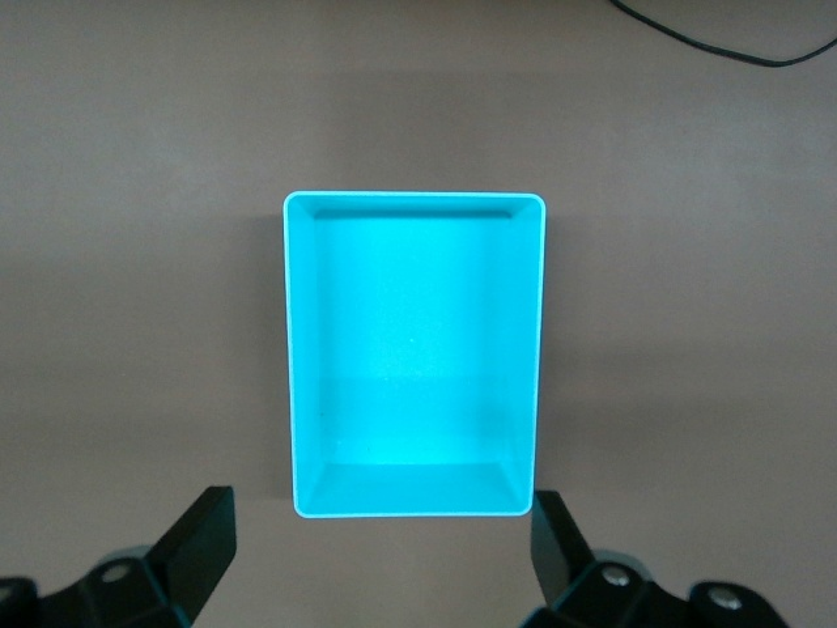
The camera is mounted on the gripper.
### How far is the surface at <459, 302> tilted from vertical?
90°

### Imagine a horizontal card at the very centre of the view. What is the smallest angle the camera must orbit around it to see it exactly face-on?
8°

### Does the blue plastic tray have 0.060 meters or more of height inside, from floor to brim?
Yes

